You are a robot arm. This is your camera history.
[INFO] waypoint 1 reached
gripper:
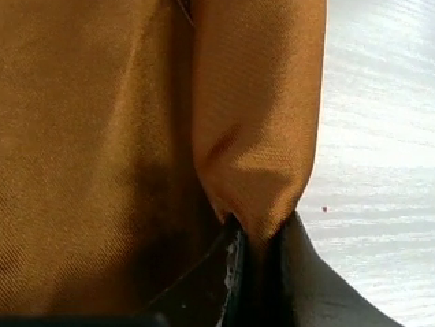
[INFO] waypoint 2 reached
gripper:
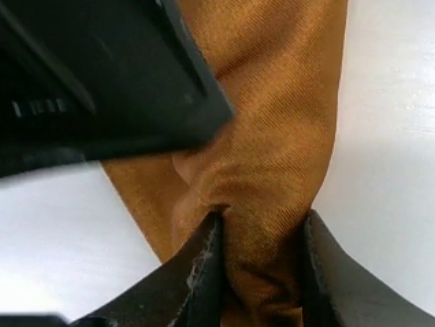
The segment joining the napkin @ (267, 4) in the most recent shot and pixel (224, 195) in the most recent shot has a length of 48 millimetres.
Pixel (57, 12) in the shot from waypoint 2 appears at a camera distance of 86 millimetres.
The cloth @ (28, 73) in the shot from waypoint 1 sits 127 millimetres from the camera.
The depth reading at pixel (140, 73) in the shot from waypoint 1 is 140 millimetres.
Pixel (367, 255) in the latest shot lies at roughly 149 millimetres from the camera.
